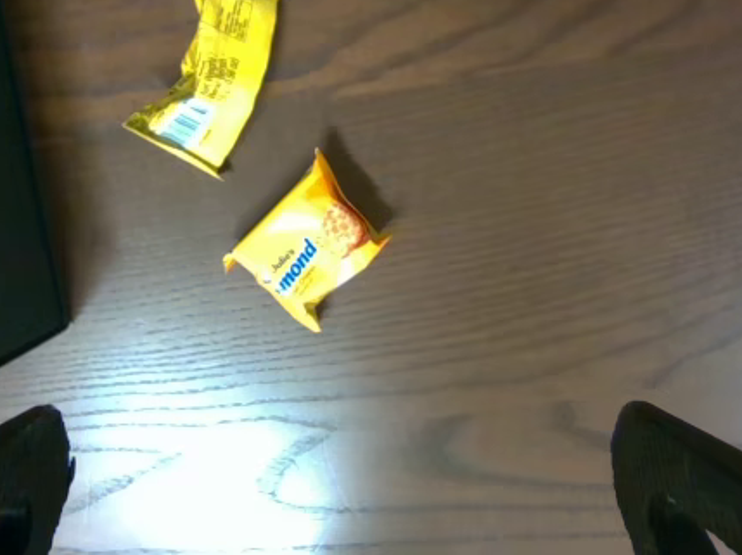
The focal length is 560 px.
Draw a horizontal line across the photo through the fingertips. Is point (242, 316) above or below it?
above
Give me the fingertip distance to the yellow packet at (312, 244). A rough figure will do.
0.18 meters
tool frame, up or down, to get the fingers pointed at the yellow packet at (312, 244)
down
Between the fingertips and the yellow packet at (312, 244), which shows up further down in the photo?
the fingertips
